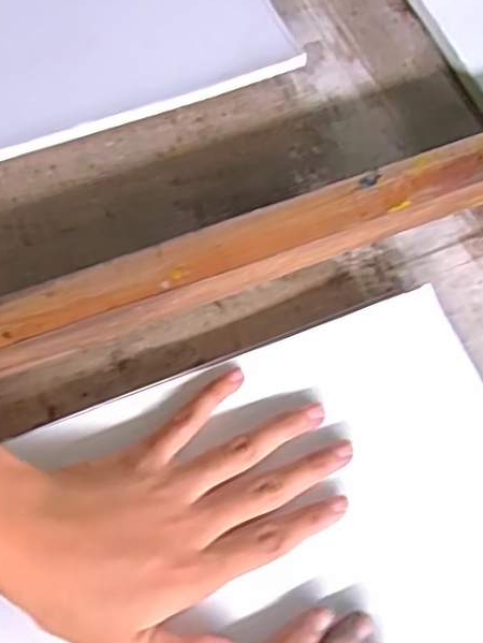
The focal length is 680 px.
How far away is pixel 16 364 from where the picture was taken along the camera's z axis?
330 millimetres

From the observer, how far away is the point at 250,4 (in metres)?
0.448

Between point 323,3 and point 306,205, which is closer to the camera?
point 306,205

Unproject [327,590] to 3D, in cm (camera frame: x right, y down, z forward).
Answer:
(3.7, 12.2, 33.3)

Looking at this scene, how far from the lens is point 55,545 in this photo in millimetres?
287

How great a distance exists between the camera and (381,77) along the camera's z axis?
17.72 inches

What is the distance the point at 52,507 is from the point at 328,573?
0.436 ft

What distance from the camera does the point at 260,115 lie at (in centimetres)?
42.9

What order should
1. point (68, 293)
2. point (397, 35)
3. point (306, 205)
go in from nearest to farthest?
1. point (68, 293)
2. point (306, 205)
3. point (397, 35)

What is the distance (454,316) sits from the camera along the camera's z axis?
15.75 inches

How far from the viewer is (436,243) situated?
0.414 meters

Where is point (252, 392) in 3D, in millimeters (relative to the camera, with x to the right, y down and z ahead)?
(4, 35, 357)

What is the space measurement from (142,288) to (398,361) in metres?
0.144

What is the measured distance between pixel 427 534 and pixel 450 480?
0.029m

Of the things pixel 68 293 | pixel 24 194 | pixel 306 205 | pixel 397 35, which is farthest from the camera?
pixel 397 35

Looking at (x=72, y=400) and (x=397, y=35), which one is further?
(x=397, y=35)

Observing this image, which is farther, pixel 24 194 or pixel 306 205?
pixel 24 194

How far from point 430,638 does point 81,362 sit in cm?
21.2

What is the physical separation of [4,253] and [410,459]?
24.7 cm

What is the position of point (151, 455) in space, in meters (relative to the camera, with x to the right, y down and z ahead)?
(-0.043, 0.062, 0.324)

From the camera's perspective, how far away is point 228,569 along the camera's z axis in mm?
314

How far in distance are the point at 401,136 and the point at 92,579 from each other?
0.317 meters

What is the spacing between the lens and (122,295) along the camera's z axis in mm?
324
